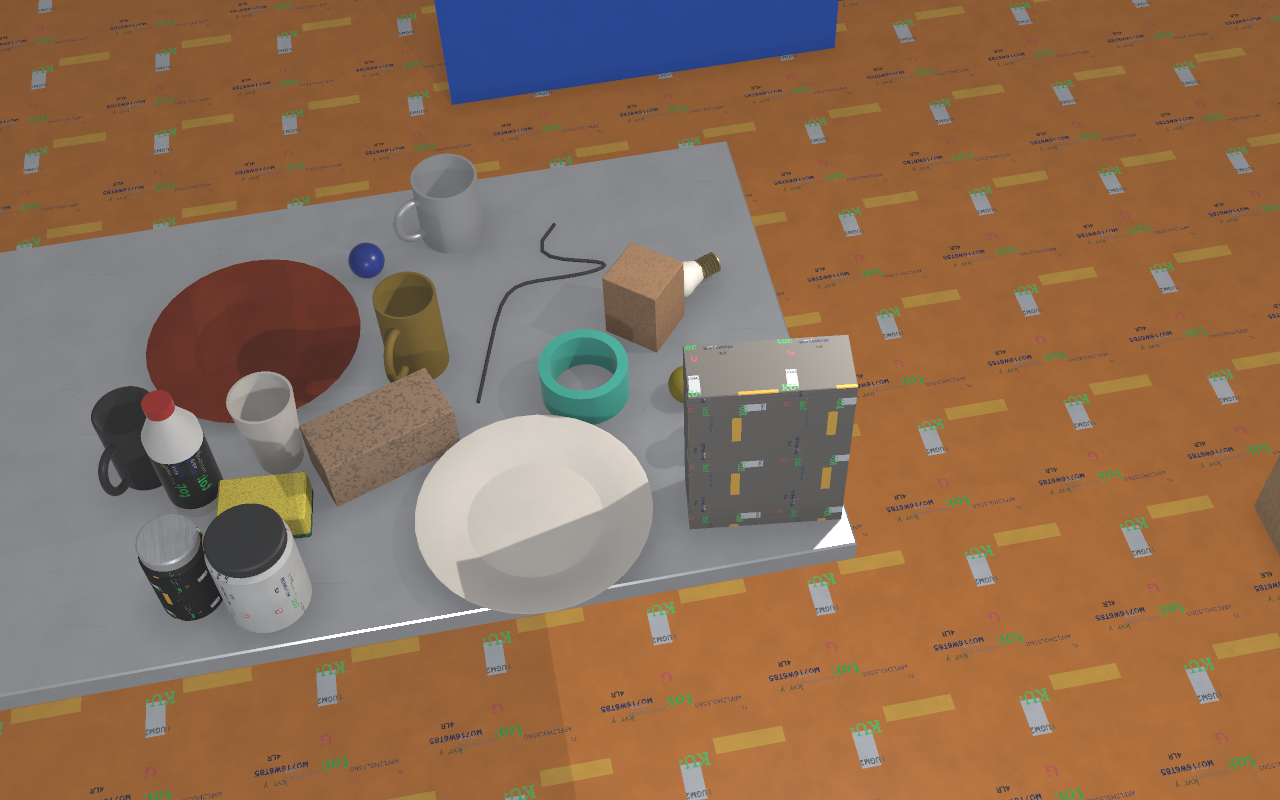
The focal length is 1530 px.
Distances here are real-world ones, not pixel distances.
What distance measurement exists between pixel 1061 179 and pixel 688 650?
1350 mm

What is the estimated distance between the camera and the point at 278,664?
8.379ft

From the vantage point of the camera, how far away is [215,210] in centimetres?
321.7

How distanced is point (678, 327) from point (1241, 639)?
129.6cm

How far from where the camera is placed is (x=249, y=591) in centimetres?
147.8

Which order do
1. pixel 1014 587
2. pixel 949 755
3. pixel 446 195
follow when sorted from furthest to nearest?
1. pixel 1014 587
2. pixel 949 755
3. pixel 446 195

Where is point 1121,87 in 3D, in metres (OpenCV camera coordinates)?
(1.057, -0.686, 3.358)

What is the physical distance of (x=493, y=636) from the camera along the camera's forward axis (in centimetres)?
257.3

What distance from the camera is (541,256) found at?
6.086 ft

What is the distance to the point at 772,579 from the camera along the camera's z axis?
8.604ft

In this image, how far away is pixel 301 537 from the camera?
63.60 inches

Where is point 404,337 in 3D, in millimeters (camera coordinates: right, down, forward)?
(-258, -68, 1676)

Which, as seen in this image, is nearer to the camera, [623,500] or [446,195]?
[623,500]

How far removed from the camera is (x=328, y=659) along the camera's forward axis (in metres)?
2.56

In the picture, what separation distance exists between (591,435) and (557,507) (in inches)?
3.62

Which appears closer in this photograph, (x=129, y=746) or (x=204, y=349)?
(x=204, y=349)

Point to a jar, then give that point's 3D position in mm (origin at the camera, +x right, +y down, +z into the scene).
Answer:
(257, 568), at (-365, 161, 1459)

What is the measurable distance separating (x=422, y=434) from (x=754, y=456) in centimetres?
36.6
